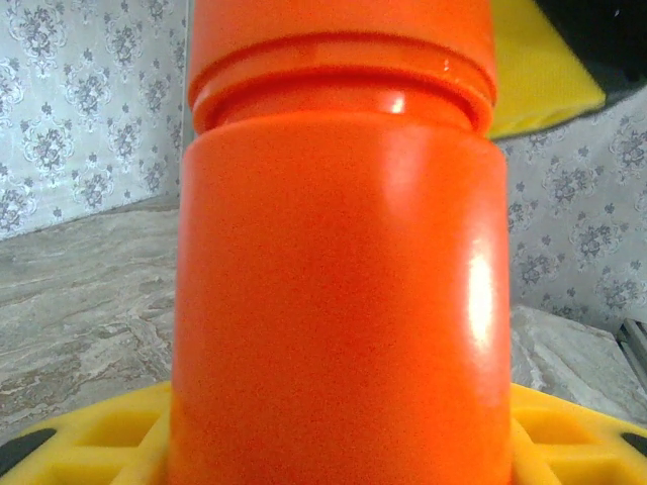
Depth reading at point [16, 396]?
approximately 10.7 inches
Depth reading at the orange bottle at [339, 304]?
approximately 1.8 inches
Depth reading at point [515, 381]?
approximately 15.2 inches
Depth reading at point [614, 138]?
approximately 19.9 inches
Depth reading at point [143, 210]?
approximately 23.9 inches
Depth reading at point [114, 20]?
approximately 20.2 inches
